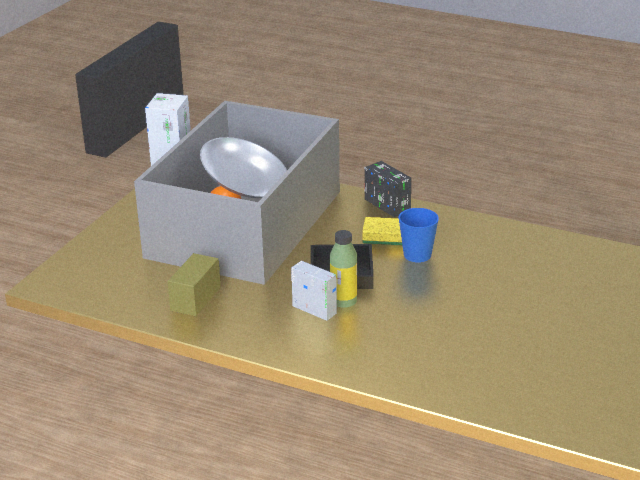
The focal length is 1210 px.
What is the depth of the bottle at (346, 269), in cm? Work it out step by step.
True size ~ 4.6 cm
Endpoints: (330, 269), (356, 269)
Size in the image = 356 - 330 = 26 px
Distance = focal length * true size / size in the image = 1210 * 4.6 / 26 = 214.1 cm
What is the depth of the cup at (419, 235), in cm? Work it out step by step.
True size ~ 10.4 cm
Endpoints: (419, 208), (419, 261)
Size in the image = 261 - 208 = 53 px
Distance = focal length * true size / size in the image = 1210 * 10.4 / 53 = 237.4 cm
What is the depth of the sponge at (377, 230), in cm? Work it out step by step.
True size ~ 7.0 cm
Endpoints: (363, 230), (399, 231)
Size in the image = sqrt((399 - 363)**2 + (231 - 230)**2) = 36 px
Distance = focal length * true size / size in the image = 1210 * 7.0 / 36 = 235.3 cm
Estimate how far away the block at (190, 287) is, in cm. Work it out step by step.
True size ~ 12.4 cm
Endpoints: (172, 310), (215, 258)
Size in the image = sqrt((215 - 172)**2 + (310 - 258)**2) = 67 px
Distance = focal length * true size / size in the image = 1210 * 12.4 / 67 = 223.9 cm
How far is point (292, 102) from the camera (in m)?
4.60
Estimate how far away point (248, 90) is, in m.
4.70
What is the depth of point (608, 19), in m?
5.05
